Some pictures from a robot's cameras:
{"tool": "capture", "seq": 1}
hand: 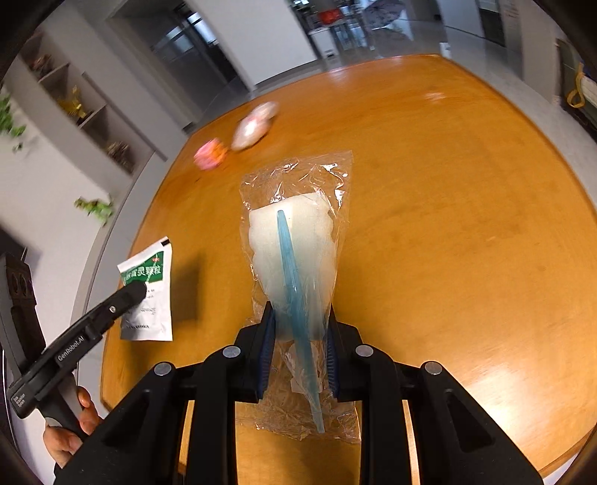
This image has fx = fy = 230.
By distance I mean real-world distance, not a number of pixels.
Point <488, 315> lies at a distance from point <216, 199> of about 356 mm.
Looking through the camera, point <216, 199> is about 324 mm away.
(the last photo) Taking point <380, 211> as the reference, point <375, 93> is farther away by 105 mm.
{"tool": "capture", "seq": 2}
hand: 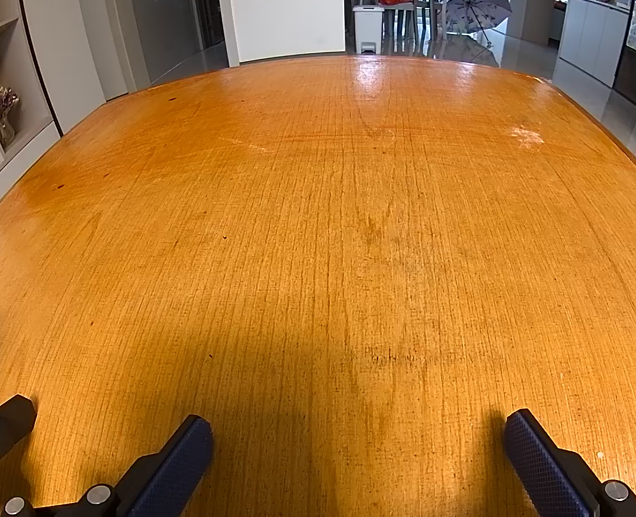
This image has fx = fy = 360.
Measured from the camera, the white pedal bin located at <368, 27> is 2072 mm away.
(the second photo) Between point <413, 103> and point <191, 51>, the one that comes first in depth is point <413, 103>.
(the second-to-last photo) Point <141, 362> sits 235 mm from the camera.
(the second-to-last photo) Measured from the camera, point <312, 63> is 1834 mm away.
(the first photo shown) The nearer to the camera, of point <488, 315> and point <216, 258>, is point <488, 315>.
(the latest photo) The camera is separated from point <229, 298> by 154 mm.
